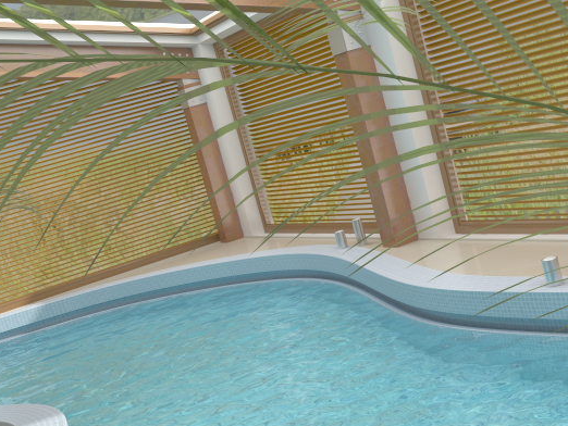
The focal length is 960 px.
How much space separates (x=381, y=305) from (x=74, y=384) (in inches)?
123

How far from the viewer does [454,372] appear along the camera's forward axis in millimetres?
6733

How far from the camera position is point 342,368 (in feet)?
24.7

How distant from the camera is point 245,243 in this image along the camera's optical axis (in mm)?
14504

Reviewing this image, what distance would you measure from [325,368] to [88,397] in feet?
8.07

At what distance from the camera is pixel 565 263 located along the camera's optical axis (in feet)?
26.0

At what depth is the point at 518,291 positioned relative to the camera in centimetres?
711

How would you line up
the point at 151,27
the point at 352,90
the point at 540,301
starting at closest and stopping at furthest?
the point at 352,90 < the point at 540,301 < the point at 151,27

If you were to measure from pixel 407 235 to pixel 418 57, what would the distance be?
10.3m

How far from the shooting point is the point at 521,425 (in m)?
5.48

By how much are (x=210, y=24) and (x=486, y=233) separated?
573 cm

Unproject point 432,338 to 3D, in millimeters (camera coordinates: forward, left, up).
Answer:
(7713, -1180, -1003)

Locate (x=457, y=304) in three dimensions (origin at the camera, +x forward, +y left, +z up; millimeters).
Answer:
(7711, -1373, -733)

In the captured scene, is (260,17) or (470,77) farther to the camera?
(260,17)

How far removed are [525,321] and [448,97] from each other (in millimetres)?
3792

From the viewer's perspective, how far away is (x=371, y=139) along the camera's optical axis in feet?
34.8

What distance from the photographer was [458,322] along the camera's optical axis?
26.1 feet

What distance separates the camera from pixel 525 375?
629 centimetres

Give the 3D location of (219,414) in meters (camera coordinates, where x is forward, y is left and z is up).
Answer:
(7.17, 0.49, -1.52)

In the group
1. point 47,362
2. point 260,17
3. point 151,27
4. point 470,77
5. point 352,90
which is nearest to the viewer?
point 352,90

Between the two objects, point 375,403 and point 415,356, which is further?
point 415,356

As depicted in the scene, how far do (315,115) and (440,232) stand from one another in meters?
3.32
